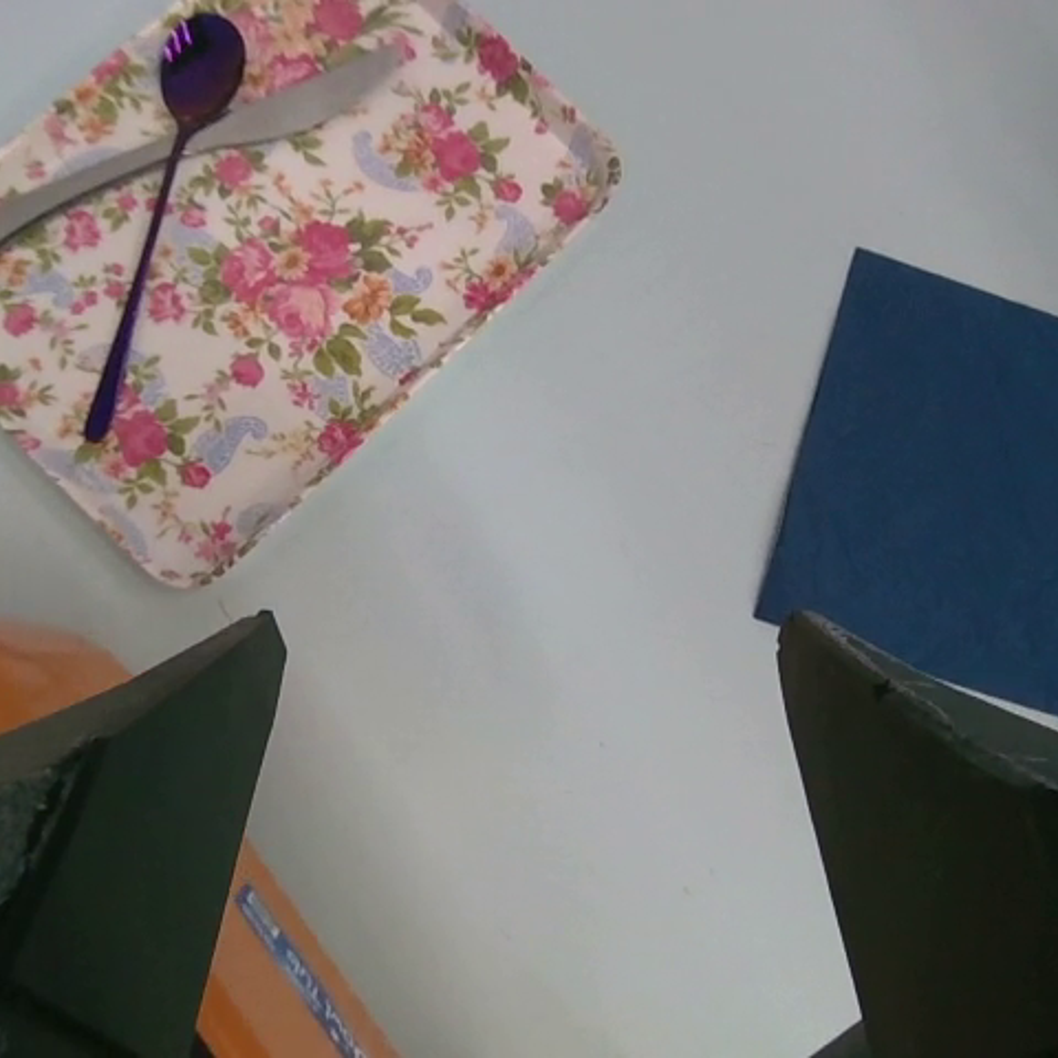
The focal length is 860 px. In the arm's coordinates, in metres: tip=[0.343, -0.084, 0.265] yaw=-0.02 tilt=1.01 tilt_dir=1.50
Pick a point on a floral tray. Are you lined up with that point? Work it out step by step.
Floral tray: at (397, 287)
Spot straight below the gripper: (496, 642)
Offset right in the picture ≈ -0.046 m
Offset up in the picture ≈ 0.169 m
Picture right, in the arm's axes = (cos(yaw), sin(yaw)) = (cos(-0.02), sin(-0.02)) = (1.000, -0.020)
Picture up, in the arm's axes = (-sin(yaw), cos(yaw)) = (0.020, 1.000)
Move = offset right × picture right + offset up × picture up = -0.046 × (1.000, -0.020) + 0.169 × (0.020, 1.000) = (-0.043, 0.170) m
Goal = tip + move = (0.343, -0.084) + (-0.043, 0.170) = (0.300, 0.086) m
Distance to move = √((-0.043)² + 0.170²) = 0.175 m
Lined up (within 0.02 m)? 0.175 ≥ 0.02, so no
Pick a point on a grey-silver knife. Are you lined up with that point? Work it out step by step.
Grey-silver knife: at (188, 148)
Spot straight below the gripper: (496, 642)
Offset right in the picture ≈ -0.147 m
Offset up in the picture ≈ 0.235 m
Picture right, in the arm's axes = (cos(yaw), sin(yaw)) = (cos(-0.02), sin(-0.02)) = (1.000, -0.020)
Picture up, in the arm's axes = (-sin(yaw), cos(yaw)) = (0.020, 1.000)
Move = offset right × picture right + offset up × picture up = -0.147 × (1.000, -0.020) + 0.235 × (0.020, 1.000) = (-0.142, 0.238) m
Goal = tip + move = (0.343, -0.084) + (-0.142, 0.238) = (0.201, 0.154) m
Distance to move = √((-0.142)² + 0.238²) = 0.277 m
Lined up (within 0.02 m)? 0.277 ≥ 0.02, so no
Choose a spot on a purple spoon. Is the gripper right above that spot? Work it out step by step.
Purple spoon: at (159, 210)
Spot straight below the gripper: (496, 642)
Offset right in the picture ≈ -0.157 m
Offset up in the picture ≈ 0.202 m
Picture right, in the arm's axes = (cos(yaw), sin(yaw)) = (cos(-0.02), sin(-0.02)) = (1.000, -0.020)
Picture up, in the arm's axes = (-sin(yaw), cos(yaw)) = (0.020, 1.000)
Move = offset right × picture right + offset up × picture up = -0.157 × (1.000, -0.020) + 0.202 × (0.020, 1.000) = (-0.153, 0.205) m
Goal = tip + move = (0.343, -0.084) + (-0.153, 0.205) = (0.190, 0.121) m
Distance to move = √((-0.153)² + 0.205²) = 0.256 m
Lined up (within 0.02 m)? 0.256 ≥ 0.02, so no
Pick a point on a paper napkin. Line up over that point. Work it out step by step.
Paper napkin: at (992, 486)
Spot straight below the gripper: (496, 642)
Offset right in the picture ≈ 0.250 m
Offset up in the picture ≈ 0.075 m
Picture right, in the arm's axes = (cos(yaw), sin(yaw)) = (cos(-0.02), sin(-0.02)) = (1.000, -0.020)
Picture up, in the arm's axes = (-sin(yaw), cos(yaw)) = (0.020, 1.000)
Move = offset right × picture right + offset up × picture up = 0.250 × (1.000, -0.020) + 0.075 × (0.020, 1.000) = (0.252, 0.070) m
Goal = tip + move = (0.343, -0.084) + (0.252, 0.070) = (0.595, -0.014) m
Distance to move = √(0.252² + 0.070²) = 0.262 m
Already lined up (within 0.02 m)? 0.262 ≥ 0.02, so no
